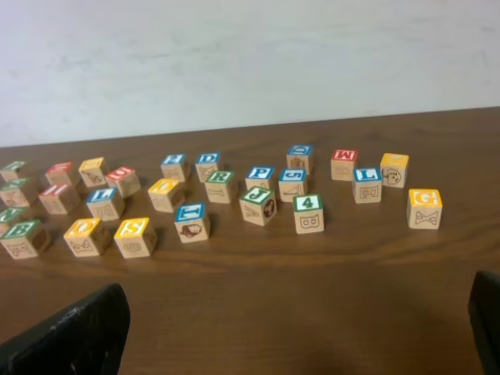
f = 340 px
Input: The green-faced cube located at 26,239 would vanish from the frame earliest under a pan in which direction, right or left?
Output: Right
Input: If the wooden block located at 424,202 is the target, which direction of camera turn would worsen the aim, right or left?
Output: Left
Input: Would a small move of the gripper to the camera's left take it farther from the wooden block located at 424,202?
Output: Yes
